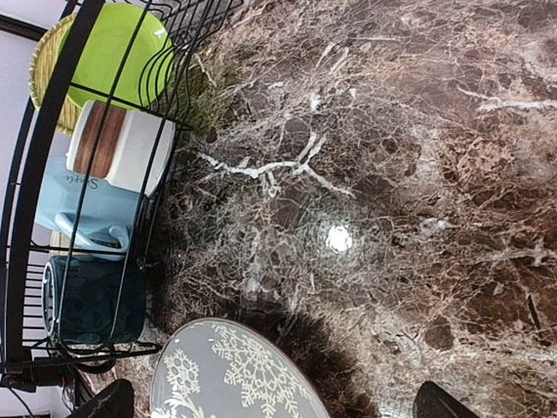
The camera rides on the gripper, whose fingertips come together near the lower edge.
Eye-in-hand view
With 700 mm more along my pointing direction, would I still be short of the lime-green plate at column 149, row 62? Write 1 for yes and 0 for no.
0
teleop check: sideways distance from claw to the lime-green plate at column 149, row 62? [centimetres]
15.8 to the left
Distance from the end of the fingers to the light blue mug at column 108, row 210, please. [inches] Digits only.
10.5
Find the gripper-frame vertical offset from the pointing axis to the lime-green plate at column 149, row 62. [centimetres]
12.6 up
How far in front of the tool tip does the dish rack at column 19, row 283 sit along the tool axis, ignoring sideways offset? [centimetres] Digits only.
8.8
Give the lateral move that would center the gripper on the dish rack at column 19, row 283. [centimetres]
17.5 to the left
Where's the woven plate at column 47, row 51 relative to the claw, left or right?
left
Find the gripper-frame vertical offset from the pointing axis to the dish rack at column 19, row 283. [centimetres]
2.2 down
